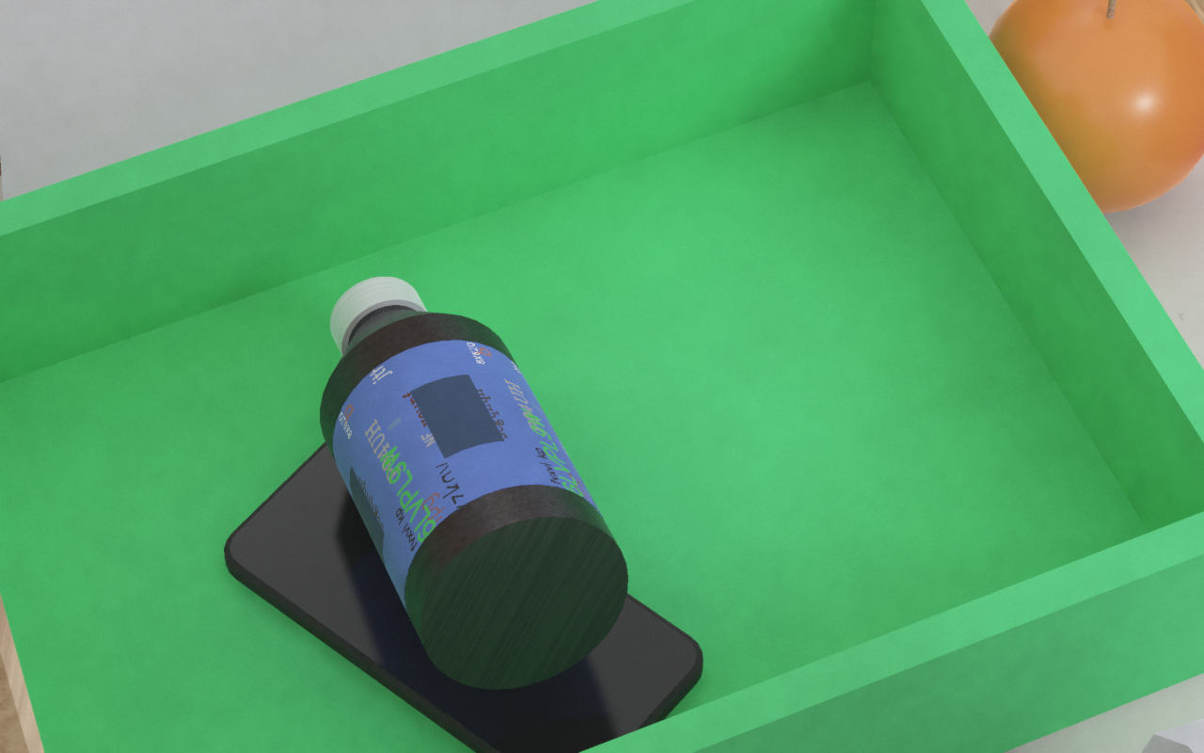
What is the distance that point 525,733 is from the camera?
1.074 m

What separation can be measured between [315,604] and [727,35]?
233mm

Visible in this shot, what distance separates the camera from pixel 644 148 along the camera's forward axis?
3.948 ft

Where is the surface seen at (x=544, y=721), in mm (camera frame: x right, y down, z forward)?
(-17, 102, 1076)

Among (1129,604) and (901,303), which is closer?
(1129,604)

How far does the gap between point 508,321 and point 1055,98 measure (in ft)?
0.620

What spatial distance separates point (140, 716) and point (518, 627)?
0.426 feet

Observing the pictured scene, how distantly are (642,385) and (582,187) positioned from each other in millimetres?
82

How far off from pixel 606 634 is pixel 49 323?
0.220 m

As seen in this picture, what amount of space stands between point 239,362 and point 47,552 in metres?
0.090

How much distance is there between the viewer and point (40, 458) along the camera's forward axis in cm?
114.1

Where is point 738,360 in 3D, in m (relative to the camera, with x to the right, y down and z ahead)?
(0.044, -0.005, 1.160)

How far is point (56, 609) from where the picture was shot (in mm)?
1109

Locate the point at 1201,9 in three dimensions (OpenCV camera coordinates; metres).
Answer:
(0.397, -0.243, 2.398)

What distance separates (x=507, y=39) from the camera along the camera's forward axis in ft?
3.754

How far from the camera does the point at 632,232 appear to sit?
3.904 ft

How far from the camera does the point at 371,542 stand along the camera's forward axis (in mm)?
1113

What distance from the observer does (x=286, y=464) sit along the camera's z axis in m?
1.139

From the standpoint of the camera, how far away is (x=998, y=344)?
116.3 cm

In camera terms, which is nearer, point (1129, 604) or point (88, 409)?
point (1129, 604)
